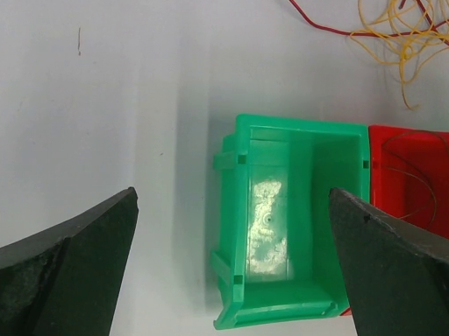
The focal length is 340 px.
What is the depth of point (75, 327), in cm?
9.3
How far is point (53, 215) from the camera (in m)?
0.29
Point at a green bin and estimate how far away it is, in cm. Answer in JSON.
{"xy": [276, 264], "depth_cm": 34.5}
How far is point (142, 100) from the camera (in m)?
0.32
